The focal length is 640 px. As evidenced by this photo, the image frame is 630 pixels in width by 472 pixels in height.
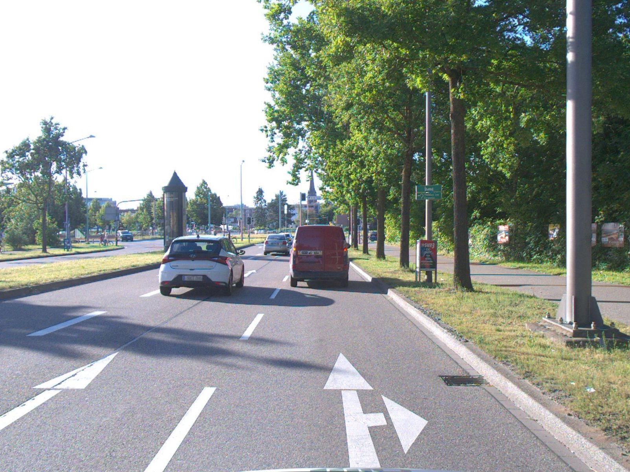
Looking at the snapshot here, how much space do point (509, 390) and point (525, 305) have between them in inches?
244

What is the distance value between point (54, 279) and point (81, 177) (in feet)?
130

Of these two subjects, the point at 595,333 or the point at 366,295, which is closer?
the point at 595,333

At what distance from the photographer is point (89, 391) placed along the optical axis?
621 cm

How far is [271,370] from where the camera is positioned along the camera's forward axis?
7.19m

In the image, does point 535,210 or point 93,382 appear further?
point 535,210

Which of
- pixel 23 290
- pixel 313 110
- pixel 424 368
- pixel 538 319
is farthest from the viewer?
pixel 313 110

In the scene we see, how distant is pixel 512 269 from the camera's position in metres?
23.6

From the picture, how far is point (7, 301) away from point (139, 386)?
30.7 feet

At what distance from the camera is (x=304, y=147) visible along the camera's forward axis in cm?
3661

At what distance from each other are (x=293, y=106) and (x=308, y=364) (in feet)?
83.7

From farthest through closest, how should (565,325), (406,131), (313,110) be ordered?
(313,110), (406,131), (565,325)

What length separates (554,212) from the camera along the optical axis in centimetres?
2586

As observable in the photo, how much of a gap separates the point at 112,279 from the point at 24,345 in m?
12.8

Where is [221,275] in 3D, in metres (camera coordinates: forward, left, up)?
(14.86, 2.17, -0.88)

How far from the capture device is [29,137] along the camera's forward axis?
51.2 meters

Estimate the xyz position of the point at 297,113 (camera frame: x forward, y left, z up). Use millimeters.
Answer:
(32018, 884, 5916)

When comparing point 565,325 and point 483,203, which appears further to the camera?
point 483,203

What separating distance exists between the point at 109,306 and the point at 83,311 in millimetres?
794

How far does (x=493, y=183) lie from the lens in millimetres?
32383

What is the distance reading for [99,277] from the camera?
68.7ft

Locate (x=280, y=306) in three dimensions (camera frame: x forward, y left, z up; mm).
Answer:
(13541, 719, -1432)

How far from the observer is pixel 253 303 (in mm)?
14250
